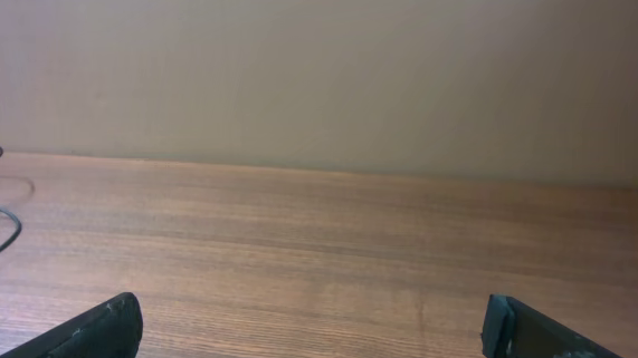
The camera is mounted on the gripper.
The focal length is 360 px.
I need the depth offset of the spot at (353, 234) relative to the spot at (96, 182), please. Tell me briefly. Around -12.1 cm, I think.
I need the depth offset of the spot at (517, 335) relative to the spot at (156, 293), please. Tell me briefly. Around -27.6 cm, I think.
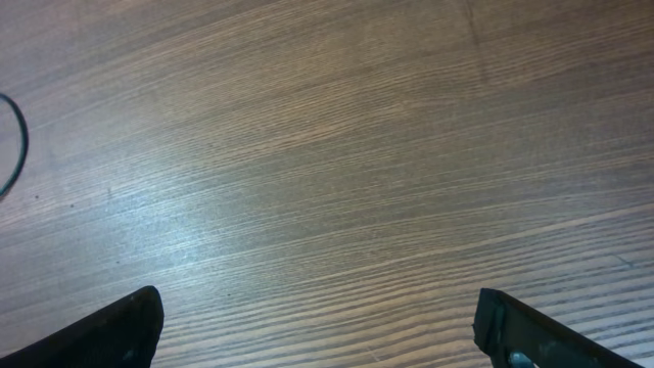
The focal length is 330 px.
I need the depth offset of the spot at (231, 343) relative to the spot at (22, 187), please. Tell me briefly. Around -6.1 cm, I think.
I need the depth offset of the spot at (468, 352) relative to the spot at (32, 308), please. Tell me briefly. Around -7.0 cm, I think.
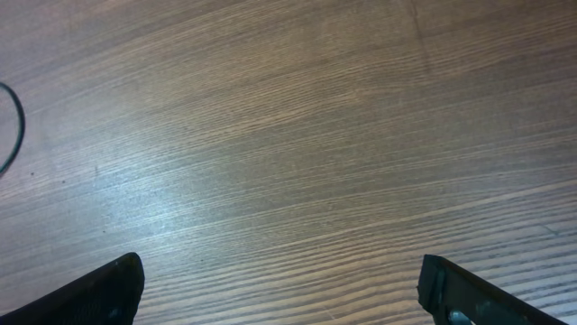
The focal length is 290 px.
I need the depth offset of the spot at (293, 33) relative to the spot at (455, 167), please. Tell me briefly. Around 4.6 cm, I think.
